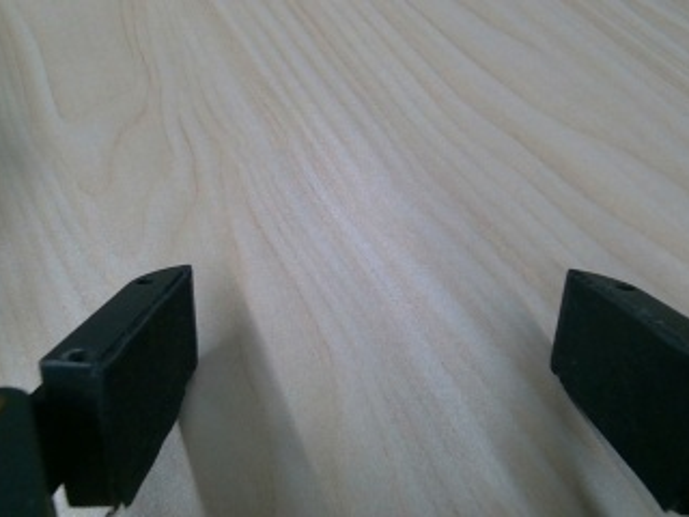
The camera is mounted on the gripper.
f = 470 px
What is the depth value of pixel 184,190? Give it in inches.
Pixel 184,190 sits about 4.9in away.
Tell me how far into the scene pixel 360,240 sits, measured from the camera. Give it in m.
Roughly 0.119m.
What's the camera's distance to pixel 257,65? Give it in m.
The depth is 0.151m.
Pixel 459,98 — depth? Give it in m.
It's roughly 0.145m from the lens.
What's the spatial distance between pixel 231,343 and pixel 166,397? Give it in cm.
My estimate is 3.1cm.
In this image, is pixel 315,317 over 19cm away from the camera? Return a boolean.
false
